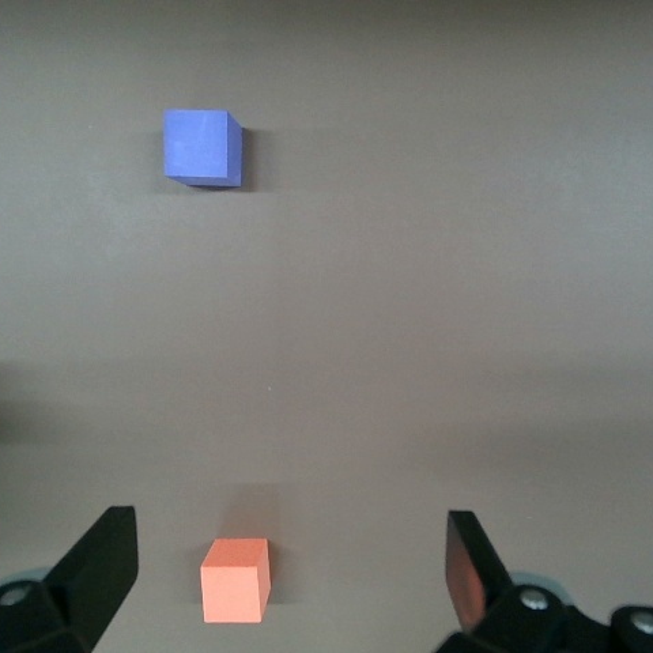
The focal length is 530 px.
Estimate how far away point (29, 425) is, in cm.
59.1
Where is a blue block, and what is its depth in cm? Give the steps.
Pixel: (202, 136)
Edge pixels: (203, 110), (203, 185)
Size in the image = 185 − 110 = 75 px
Real size ≈ 6.7 cm
Distance = focal length × real size / size in the image = 530 × 6.7 / 75 = 47.3 cm
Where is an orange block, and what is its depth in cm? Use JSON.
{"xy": [236, 567], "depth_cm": 54.3}
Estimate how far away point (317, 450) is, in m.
0.58
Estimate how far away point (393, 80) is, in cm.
52.7
